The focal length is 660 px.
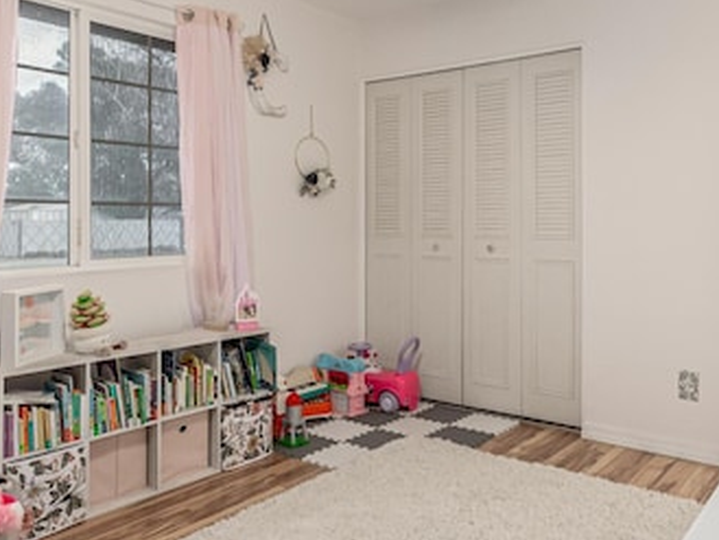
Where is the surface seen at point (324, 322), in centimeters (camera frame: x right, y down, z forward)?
(-21, 31, 421)

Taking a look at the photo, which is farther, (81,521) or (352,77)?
(352,77)

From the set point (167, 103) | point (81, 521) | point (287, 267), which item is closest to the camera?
point (81, 521)

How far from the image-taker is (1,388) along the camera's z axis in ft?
8.10

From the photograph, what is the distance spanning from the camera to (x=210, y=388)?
10.2ft

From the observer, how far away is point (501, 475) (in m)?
2.96

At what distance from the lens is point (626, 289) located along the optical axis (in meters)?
3.32

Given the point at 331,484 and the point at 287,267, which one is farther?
the point at 287,267

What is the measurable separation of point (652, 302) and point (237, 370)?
2056 millimetres

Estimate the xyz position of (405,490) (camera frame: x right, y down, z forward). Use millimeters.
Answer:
(196, 899, 2827)

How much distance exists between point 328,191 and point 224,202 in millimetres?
983

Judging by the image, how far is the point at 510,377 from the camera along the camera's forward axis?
12.6 feet

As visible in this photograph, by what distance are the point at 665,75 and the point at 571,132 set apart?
1.84 ft

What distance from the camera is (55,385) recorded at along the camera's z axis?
8.80ft

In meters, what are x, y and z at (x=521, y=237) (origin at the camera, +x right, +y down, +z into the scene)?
(0.93, -0.19, 3.73)

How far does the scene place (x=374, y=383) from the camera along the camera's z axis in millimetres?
4003

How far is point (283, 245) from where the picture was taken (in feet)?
12.8

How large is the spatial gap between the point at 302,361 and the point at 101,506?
1.51m

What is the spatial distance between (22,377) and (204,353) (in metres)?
0.77

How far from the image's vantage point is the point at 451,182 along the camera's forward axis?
3.98m

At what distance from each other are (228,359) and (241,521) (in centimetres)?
86

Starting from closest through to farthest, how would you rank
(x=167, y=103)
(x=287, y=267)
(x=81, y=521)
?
(x=81, y=521) < (x=167, y=103) < (x=287, y=267)

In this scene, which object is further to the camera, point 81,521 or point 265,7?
point 265,7
